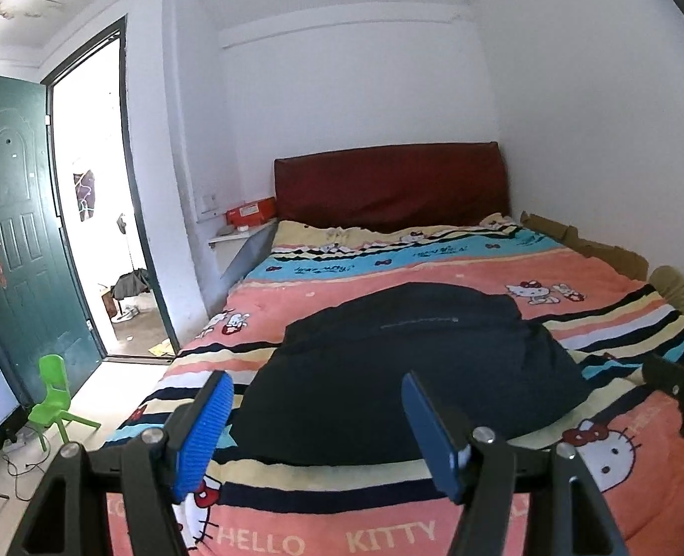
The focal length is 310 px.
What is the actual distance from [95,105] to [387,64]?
265.6cm

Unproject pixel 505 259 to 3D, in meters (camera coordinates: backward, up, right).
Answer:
(-1.183, 0.088, 0.708)

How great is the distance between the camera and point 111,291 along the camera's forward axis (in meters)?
2.246

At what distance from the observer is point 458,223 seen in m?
1.772

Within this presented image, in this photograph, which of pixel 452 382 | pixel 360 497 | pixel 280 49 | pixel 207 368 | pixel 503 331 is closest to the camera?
pixel 360 497

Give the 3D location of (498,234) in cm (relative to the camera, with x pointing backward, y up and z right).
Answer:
(-146.8, 23.7, 83.8)

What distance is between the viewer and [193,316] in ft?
4.773

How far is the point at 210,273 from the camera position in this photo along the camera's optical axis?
1.512m

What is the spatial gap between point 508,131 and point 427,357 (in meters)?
1.841

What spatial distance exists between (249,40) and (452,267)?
6.507ft

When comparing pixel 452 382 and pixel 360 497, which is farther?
pixel 452 382

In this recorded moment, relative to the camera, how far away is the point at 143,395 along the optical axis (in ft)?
4.204

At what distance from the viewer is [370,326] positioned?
1.490 ft

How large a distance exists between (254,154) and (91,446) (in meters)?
1.963

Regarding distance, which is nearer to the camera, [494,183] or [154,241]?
[154,241]

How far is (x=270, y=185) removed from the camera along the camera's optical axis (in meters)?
1.922

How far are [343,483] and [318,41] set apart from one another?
225.6 centimetres

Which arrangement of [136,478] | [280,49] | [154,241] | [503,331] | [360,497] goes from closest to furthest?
[136,478] → [360,497] → [503,331] → [154,241] → [280,49]

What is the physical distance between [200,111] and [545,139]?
1.853 m

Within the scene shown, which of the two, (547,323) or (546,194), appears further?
(546,194)

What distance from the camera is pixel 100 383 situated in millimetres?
1352

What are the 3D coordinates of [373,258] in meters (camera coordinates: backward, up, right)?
(-1.397, 0.089, 0.146)

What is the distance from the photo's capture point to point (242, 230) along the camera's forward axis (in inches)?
61.82
